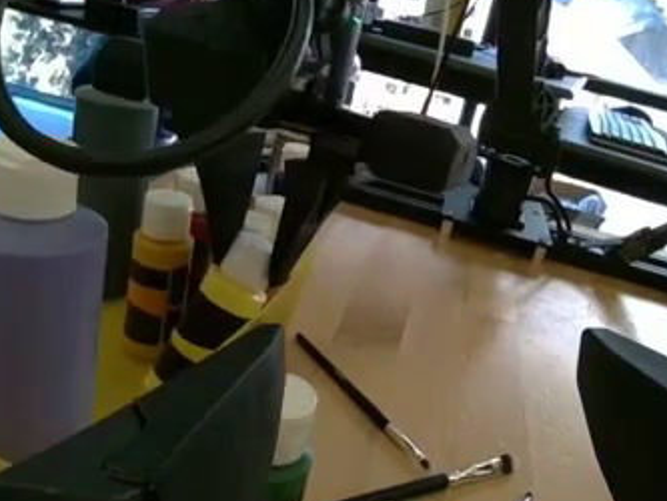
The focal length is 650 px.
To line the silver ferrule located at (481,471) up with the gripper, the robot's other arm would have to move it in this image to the left.
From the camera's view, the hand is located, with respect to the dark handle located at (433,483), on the left.
